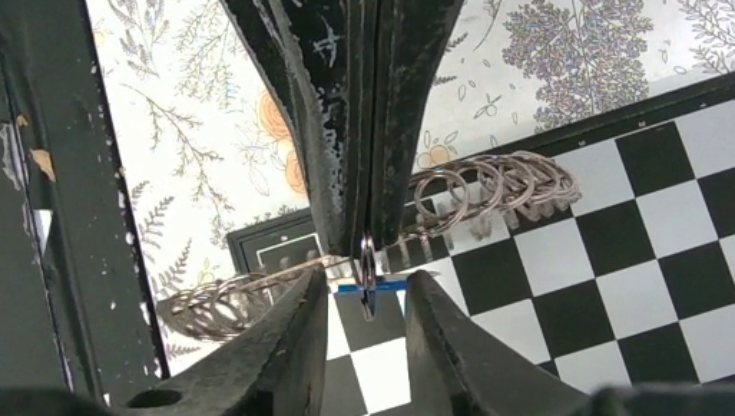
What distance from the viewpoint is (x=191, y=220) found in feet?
1.28

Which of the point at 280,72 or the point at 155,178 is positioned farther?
the point at 155,178

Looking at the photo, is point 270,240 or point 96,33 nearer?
point 270,240

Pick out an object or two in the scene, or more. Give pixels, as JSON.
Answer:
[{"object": "key", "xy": [371, 284]}, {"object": "keyring", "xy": [479, 188]}]

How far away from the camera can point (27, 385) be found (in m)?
0.39

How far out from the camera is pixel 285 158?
1.269 ft

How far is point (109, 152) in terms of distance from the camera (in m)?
0.40

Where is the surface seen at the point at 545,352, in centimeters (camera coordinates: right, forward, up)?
(9.9, 34.4, -8.0)

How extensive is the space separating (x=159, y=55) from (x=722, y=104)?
0.34 m

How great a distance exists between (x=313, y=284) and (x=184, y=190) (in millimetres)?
282

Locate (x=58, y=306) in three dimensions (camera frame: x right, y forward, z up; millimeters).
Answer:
(-196, 391, -62)

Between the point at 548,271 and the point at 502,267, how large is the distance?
0.083 ft

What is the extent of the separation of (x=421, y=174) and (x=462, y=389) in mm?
280

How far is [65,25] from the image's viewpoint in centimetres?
40.7

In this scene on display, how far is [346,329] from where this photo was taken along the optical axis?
35.5 cm

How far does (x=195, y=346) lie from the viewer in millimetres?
383

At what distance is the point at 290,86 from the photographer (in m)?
0.14

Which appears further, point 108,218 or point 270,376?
point 108,218
